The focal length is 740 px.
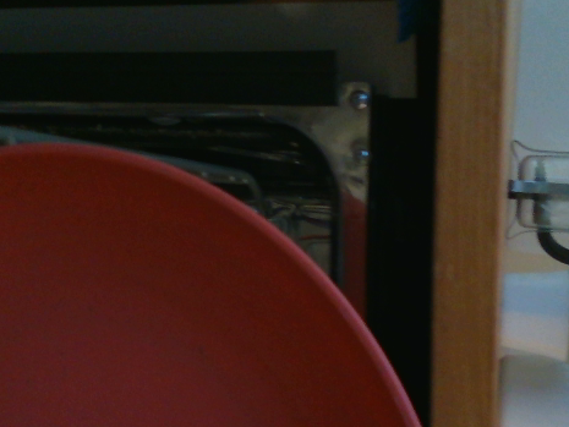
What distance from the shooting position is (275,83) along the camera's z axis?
360 mm

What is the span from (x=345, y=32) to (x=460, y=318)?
0.14 meters

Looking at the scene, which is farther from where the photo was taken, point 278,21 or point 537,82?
point 537,82

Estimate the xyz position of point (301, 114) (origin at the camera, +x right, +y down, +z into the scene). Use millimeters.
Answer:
(8, -48, 361)

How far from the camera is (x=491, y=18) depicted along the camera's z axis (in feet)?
1.01

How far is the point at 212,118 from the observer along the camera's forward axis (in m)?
0.37

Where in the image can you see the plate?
[119,366]

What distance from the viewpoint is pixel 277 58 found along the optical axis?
36.0cm

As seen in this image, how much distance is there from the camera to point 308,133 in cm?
36.1

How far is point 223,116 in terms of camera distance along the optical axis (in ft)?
1.21

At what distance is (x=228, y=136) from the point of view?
37.4 cm

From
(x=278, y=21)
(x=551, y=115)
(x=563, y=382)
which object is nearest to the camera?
(x=278, y=21)

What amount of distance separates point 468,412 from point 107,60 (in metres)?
0.25

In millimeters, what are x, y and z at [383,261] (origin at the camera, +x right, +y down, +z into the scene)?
(48, 23, 360)

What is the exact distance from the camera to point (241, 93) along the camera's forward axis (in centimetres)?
36.4

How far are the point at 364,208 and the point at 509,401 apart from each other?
313 mm

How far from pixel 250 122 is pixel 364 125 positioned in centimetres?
5.6

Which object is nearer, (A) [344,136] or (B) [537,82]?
(A) [344,136]
